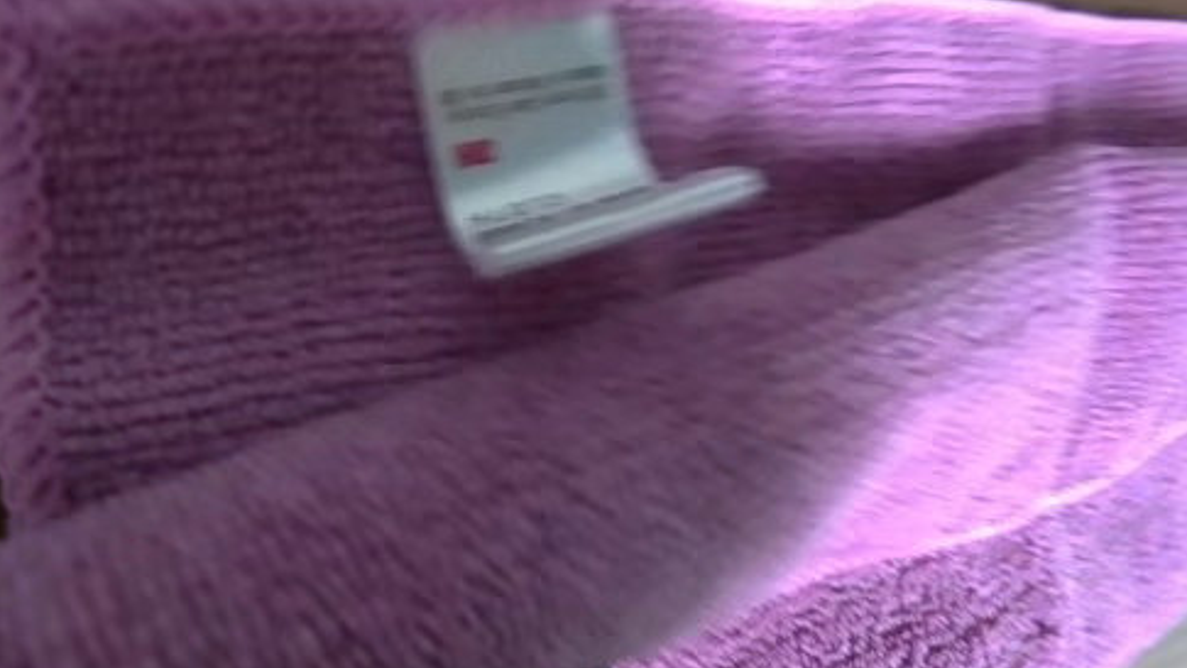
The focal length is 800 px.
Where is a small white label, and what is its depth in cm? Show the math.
Pixel: (554, 192)
Edge pixels: (555, 23), (615, 240)
Apparent size = sqrt((615 - 555)^2 + (240 - 23)^2) = 225 px
True size ≈ 2.4 cm
Depth = focal length * true size / apparent size = 800 * 2.4 / 225 = 8.5 cm
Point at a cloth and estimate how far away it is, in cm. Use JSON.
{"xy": [830, 461], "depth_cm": 9.5}
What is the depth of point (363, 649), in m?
0.068
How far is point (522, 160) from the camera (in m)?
0.084
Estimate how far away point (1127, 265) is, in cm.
13.6
